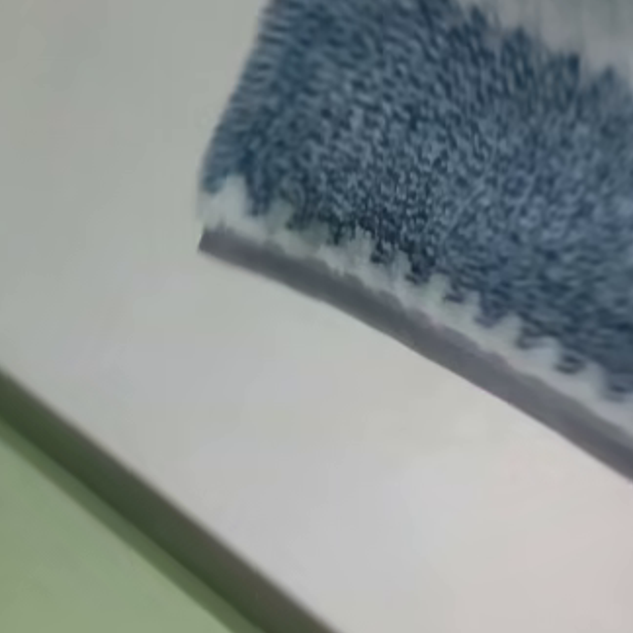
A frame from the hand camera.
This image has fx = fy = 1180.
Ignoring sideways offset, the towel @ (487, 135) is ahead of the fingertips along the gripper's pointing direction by 10 cm.
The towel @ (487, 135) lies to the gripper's right.
